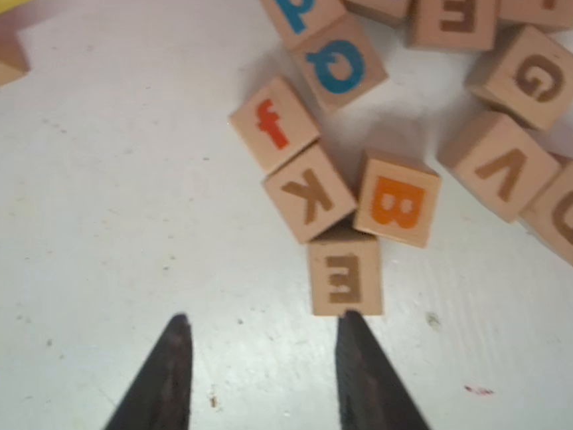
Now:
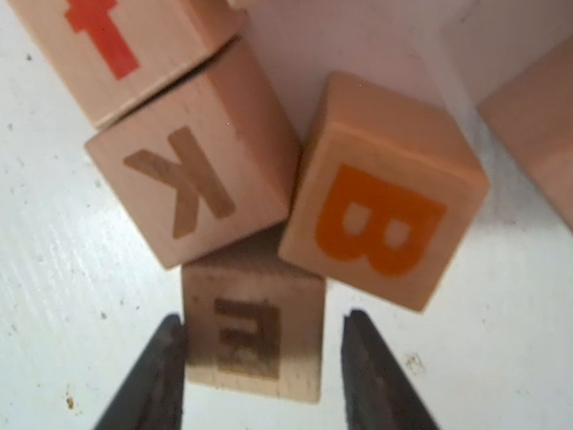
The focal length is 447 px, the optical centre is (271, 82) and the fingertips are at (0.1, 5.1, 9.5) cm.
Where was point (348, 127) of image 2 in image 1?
[379, 161]
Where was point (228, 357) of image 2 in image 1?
[334, 293]
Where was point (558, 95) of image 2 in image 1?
[463, 141]
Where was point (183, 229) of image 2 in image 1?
[309, 219]
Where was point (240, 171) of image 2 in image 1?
[334, 187]
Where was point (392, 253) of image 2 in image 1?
[406, 216]
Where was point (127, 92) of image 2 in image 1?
[283, 155]
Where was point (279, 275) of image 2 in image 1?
[355, 240]
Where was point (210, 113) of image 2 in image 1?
[320, 161]
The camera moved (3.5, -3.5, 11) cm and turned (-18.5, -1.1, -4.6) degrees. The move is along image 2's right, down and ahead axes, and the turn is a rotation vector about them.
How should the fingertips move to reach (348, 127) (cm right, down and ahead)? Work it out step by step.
Same point in image 1: (379, 161)
Lens distortion: small, but non-square pixels can throw off triangulation
Depth ≈ 7.8 cm
Right of the camera = (x − centre x) × depth / focal length = (348 − 271) × 7.8 / 447 = 1.3 cm
Down from the camera = (y − centre y) × depth / focal length = (127 − 82) × 7.8 / 447 = 0.8 cm
From the fingertips = (right, down, depth) − fingertips = (1.3, 0.8, 7.8) − (0.1, 5.1, 9.5) = (1.2, -4.3, -1.7) cm
Between the fingers? no
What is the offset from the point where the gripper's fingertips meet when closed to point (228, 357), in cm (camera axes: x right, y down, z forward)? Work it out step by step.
Same point in image 1: (334, 293)
Lens distortion: small
With the camera's turn undone = (334, 293) rotated by (18.5, 1.1, 4.6) degrees = (327, 140)
Shift in y = 140 − 357 = -217 px
Pixels from centre = 140 − 82 = 58 px
Depth = (focal length × move down − pixels from centre × move ahead) / shift = (447 × (-3.5) − 58 × 11) / (-217) = (-1564.5 − 638) / (-217) = -2202.5 / (-217) = 10.1 cm
Right of the camera ≈ -1.0 cm
Down from the camera ≈ 5.8 cm
From the fingertips = (right, down, depth) − fingertips = (-1.0, 5.8, 10.1) − (0.1, 5.1, 9.5) = (-1.1, 0.7, 0.6) cm
Between the fingers? yes
